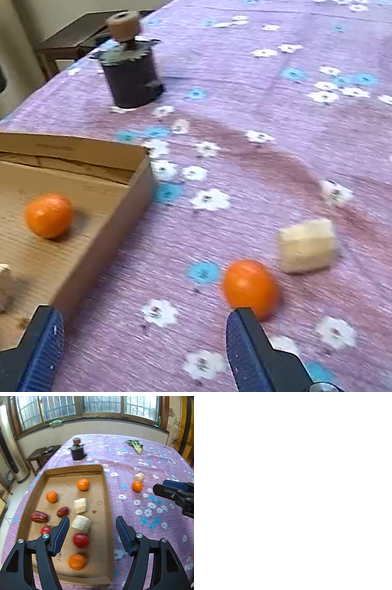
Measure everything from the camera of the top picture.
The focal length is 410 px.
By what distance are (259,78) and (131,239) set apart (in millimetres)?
229

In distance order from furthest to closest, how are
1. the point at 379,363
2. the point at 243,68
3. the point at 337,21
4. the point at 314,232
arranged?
the point at 337,21 → the point at 243,68 → the point at 314,232 → the point at 379,363

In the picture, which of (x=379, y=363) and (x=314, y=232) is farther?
(x=314, y=232)

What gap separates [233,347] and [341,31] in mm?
475

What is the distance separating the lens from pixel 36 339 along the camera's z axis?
94 millimetres

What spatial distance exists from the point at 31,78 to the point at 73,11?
1.381ft

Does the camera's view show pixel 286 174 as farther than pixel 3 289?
Yes

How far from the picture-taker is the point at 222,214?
0.282 meters

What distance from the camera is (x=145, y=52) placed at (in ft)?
1.262

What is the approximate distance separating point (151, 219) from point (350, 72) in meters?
0.268

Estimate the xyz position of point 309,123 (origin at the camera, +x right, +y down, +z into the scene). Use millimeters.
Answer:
(100, -63, 342)

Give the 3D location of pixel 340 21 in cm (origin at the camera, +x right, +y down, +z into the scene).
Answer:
(20.3, -23.6, 49.3)

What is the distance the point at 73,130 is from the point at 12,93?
1732 mm

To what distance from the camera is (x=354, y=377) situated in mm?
183

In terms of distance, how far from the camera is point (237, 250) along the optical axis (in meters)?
0.256

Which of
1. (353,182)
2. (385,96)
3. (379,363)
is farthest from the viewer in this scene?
(385,96)

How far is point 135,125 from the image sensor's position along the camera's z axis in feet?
1.263

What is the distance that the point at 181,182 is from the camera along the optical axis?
0.313 metres

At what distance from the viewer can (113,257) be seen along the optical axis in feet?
0.871

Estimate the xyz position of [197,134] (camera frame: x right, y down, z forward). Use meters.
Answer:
(0.002, -0.053, 0.350)

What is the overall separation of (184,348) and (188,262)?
6.0 centimetres

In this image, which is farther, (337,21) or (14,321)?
(337,21)

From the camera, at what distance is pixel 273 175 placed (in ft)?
0.971
